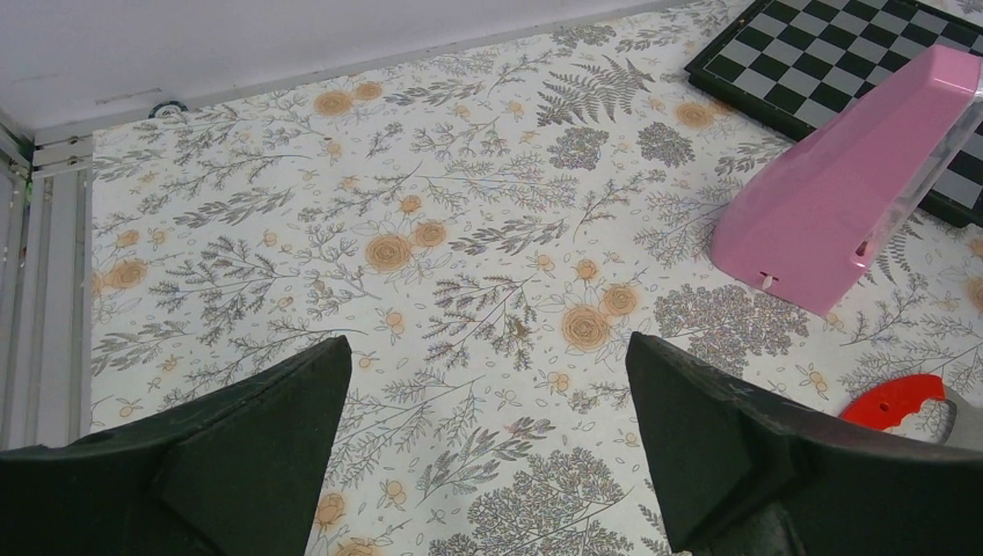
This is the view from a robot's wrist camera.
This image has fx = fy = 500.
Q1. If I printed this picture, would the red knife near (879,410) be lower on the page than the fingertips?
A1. yes

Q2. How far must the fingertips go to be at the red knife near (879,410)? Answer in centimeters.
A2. 38.5

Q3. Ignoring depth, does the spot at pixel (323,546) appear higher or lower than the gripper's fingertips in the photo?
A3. lower

